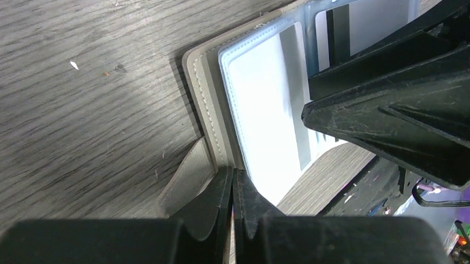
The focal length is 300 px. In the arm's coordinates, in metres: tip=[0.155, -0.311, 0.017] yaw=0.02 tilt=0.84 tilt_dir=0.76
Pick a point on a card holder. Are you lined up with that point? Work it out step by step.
Card holder: pixel (249, 69)
Spot straight below the gripper: (222, 170)
Error right in the image ≈ 0.006 m
Error up in the image ≈ 0.053 m
Image right, in the arm's axes = (cos(yaw), sin(yaw)) = (cos(0.02), sin(0.02)) = (1.000, 0.020)
Image up, in the arm's axes = (-sin(yaw), cos(yaw)) = (-0.020, 1.000)
Move = error right × image right + error up × image up = 0.006 × (1.000, 0.020) + 0.053 × (-0.020, 1.000) = (0.005, 0.053) m
Target = tip + move = (0.155, -0.311) + (0.005, 0.053) = (0.160, -0.258) m
Distance to move = √(0.005² + 0.053²) = 0.053 m
Lined up (within 0.02 m)? 0.053 ≥ 0.02, so no
